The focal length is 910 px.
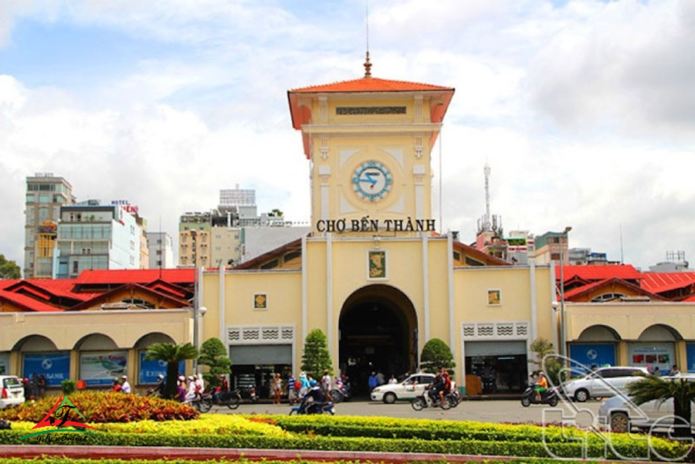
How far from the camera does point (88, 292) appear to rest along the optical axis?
53062mm

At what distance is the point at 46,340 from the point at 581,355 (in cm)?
2615

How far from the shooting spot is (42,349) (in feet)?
145

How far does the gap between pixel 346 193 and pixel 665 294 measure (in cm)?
1942

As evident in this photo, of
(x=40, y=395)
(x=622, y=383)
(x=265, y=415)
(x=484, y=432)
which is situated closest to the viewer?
(x=484, y=432)

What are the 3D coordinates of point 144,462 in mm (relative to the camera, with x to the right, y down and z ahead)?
(-3659, 4152, 16328)

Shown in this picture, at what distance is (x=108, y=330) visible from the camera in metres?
43.7

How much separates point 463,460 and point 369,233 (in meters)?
30.2

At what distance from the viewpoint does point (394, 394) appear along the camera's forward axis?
39.8 meters

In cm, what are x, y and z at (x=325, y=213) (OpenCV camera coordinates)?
(-119, -100, 4894)

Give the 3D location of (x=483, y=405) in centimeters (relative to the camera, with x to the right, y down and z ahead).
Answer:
(568, 724, 3781)

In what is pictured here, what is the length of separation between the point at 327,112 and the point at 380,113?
9.40 feet

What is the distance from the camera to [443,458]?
57.5ft

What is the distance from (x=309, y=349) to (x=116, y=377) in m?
9.78

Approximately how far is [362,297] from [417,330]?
18.5 ft

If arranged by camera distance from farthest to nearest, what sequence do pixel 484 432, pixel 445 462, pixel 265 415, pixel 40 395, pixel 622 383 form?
pixel 40 395, pixel 622 383, pixel 265 415, pixel 484 432, pixel 445 462

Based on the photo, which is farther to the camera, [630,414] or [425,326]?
[425,326]

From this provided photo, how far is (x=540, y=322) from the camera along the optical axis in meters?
44.5

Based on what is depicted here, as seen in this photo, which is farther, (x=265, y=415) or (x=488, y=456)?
(x=265, y=415)

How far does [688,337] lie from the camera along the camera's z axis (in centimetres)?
4394

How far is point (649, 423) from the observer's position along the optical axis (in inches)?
888

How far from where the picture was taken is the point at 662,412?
2369 cm

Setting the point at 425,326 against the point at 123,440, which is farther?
the point at 425,326
